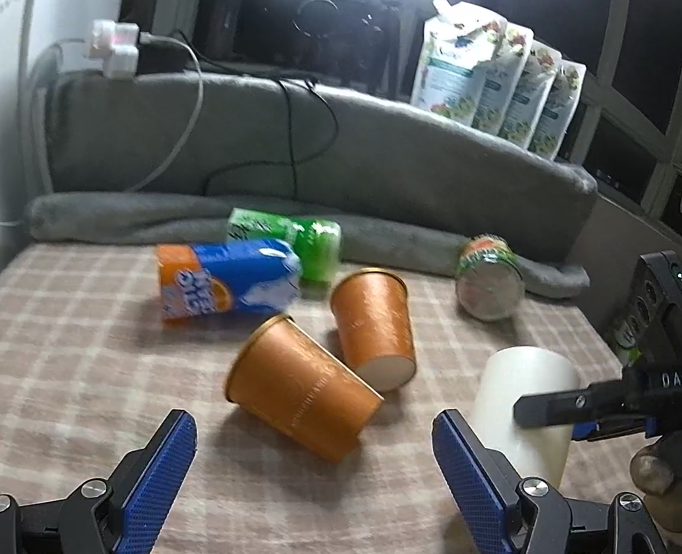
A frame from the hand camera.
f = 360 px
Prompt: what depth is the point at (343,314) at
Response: 29.6 cm

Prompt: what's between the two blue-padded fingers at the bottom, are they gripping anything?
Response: nothing, they're open and empty

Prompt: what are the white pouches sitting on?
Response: the ledge on top of the grey headboard

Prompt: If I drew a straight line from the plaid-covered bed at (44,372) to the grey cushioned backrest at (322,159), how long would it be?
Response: 36.4 cm

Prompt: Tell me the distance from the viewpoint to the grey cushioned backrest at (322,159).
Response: 42.0 cm

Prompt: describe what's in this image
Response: Paper cups, cans and other small containers sit on a plaid-covered bed with a grey padded headboard, with open gripper fingers in the foreground and another gripper at the right by a white cup.

